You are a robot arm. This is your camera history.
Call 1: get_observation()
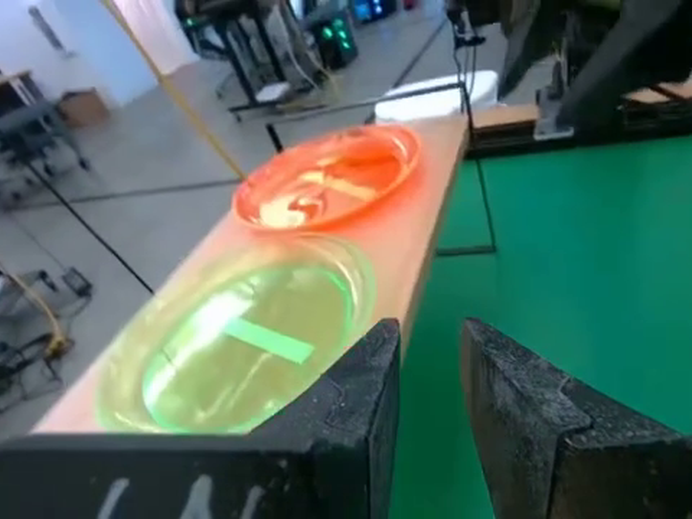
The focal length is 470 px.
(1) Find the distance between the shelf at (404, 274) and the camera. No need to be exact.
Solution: Approximately 0.3 m
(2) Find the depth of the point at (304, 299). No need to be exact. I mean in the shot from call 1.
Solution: Approximately 0.3 m
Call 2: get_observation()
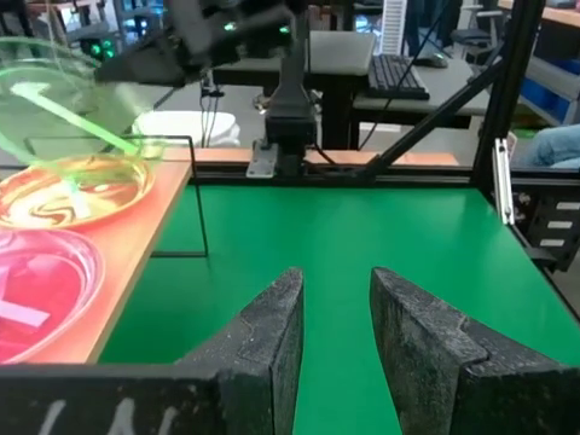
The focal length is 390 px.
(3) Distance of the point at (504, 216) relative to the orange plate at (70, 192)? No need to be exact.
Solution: Approximately 0.6 m
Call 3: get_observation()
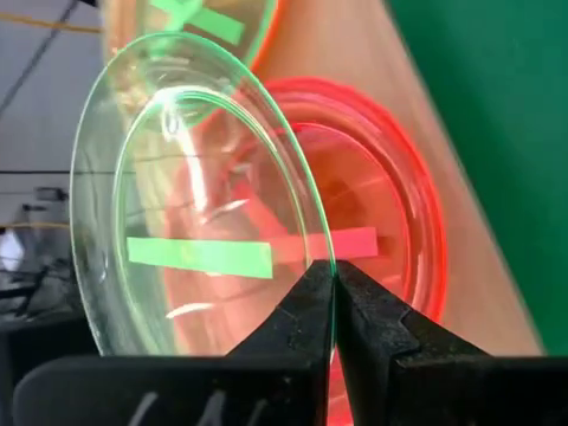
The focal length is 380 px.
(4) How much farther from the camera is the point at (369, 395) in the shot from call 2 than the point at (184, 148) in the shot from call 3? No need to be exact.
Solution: 0.2 m
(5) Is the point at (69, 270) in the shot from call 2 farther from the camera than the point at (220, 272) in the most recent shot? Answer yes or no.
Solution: Yes
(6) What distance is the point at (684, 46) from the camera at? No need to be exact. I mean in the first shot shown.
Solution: Approximately 0.2 m
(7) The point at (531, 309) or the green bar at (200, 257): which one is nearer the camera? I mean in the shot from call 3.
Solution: The green bar at (200, 257)
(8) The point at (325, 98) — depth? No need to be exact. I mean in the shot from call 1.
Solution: Approximately 3.7 m
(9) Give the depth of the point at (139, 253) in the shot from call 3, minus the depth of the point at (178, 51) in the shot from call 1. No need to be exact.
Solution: -5.3 m
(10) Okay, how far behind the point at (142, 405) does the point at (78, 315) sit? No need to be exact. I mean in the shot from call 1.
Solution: Approximately 2.1 m
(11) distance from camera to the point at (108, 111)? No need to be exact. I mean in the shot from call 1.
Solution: Approximately 5.7 m
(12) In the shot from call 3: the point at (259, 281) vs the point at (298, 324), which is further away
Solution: The point at (259, 281)
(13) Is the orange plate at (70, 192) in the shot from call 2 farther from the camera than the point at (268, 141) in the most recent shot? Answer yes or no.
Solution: Yes
